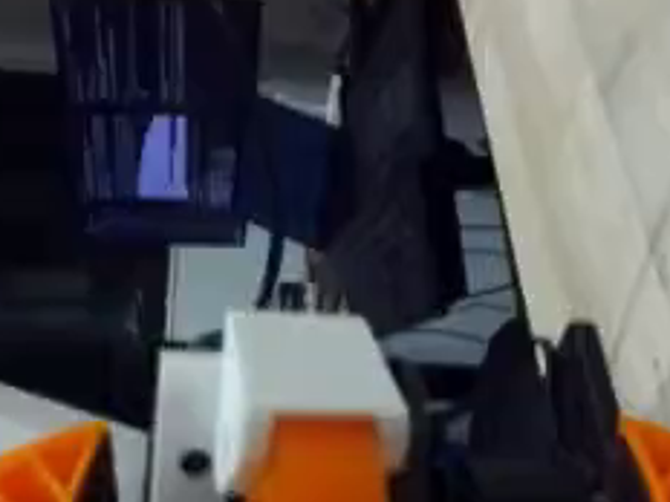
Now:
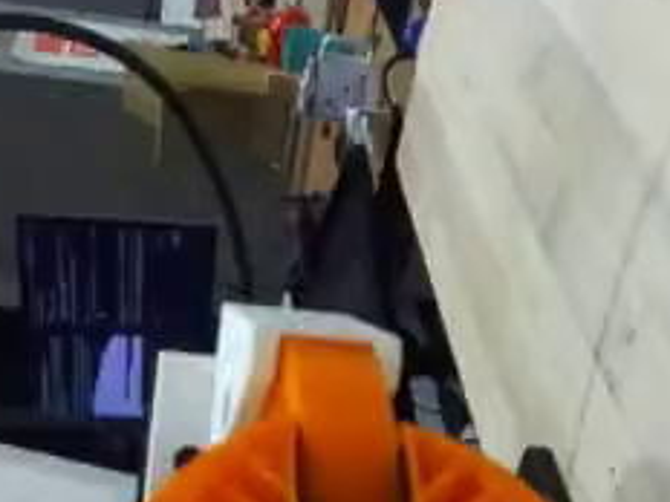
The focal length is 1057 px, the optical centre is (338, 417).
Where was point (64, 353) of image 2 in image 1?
[106, 133]
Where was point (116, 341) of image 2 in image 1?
[159, 121]
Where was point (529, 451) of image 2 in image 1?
[573, 326]
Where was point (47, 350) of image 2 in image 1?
[88, 128]
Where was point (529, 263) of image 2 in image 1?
[588, 116]
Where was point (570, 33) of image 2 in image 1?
out of view
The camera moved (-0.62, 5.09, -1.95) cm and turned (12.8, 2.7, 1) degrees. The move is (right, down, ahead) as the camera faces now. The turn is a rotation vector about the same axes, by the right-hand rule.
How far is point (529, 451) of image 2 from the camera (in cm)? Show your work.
In image 1: (573, 326)
Lens distortion: small
Without the rotation = (573, 326) rotated by (-12.8, -2.7, -1) degrees = (523, 559)
Disparity in y = 559 - 451 = 108 px
Pixels from centre = 559 - 417 = 142 px
Depth = (focal length × move down - pixels from centre × move ahead) / disparity = (1057 × 5.09 - 142 × (-1.95)) / 108 = (5380.13 - (-276.9)) / 108 = 5657.03 / 108 = 52.4 cm
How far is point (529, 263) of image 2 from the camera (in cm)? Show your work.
In image 1: (588, 116)
Lens distortion: small
Without the rotation = (588, 116) rotated by (-12.8, -2.7, -1) degrees = (525, 358)
Disparity in y = 358 - 263 = 95 px
Pixels from centre = 358 - 417 = -59 px
Depth = (focal length × move down - pixels from centre × move ahead) / disparity = (1057 × 5.09 - (-59) × (-1.95)) / 95 = (5380.13 - 115.05) / 95 = 5265.08 / 95 = 55.4 cm
